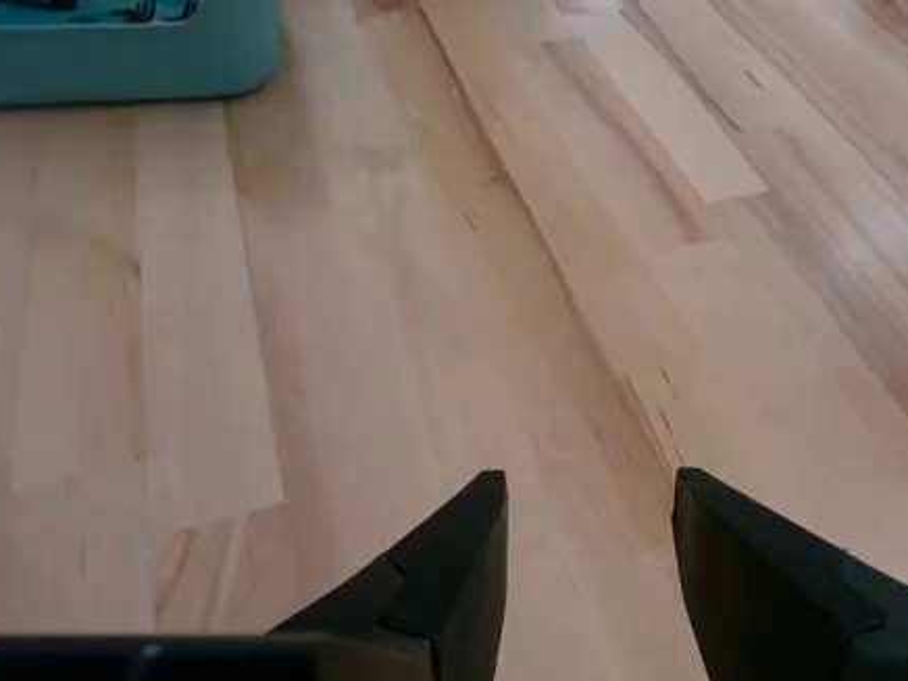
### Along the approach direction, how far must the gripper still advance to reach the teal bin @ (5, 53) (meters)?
0.269 meters

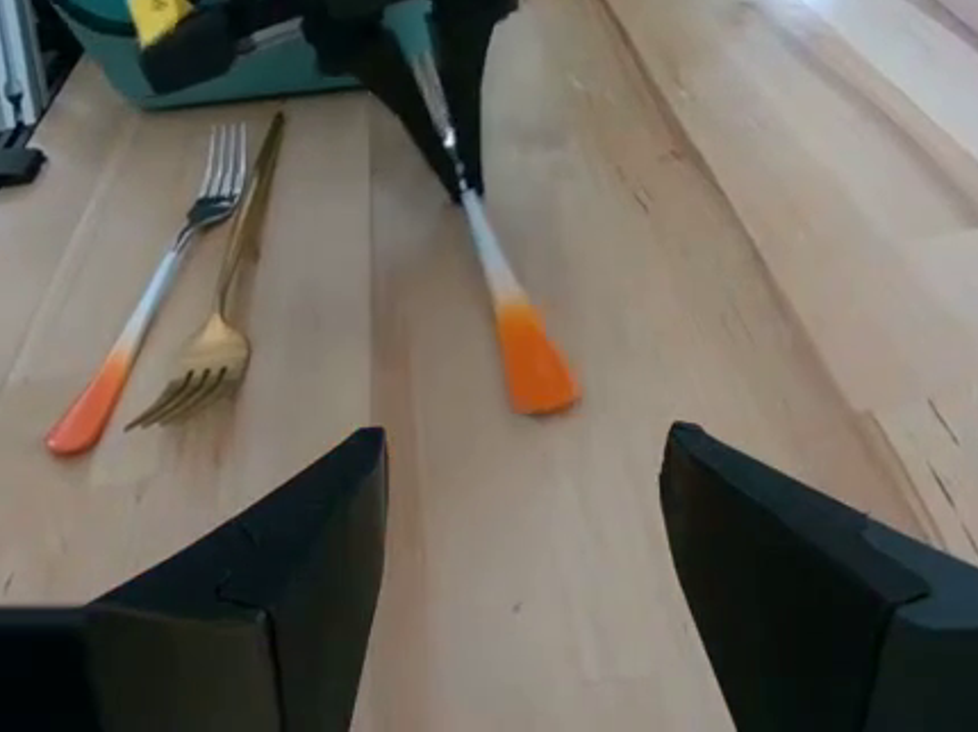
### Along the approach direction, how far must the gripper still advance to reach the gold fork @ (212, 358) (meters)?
0.144 meters

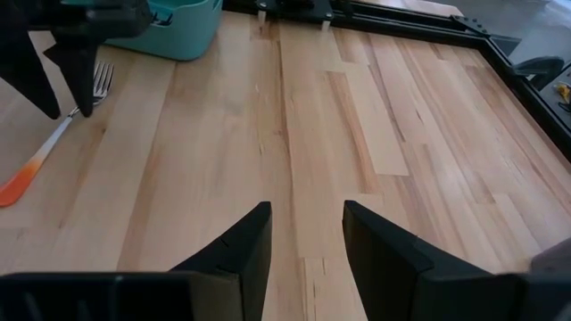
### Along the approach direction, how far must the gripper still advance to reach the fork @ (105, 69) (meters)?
0.250 meters

